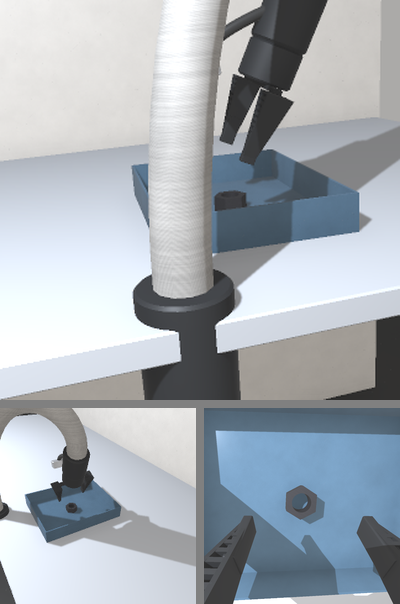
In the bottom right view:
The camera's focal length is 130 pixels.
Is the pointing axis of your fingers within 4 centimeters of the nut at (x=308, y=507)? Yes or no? Yes
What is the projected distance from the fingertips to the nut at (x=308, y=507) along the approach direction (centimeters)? 6.1 centimeters
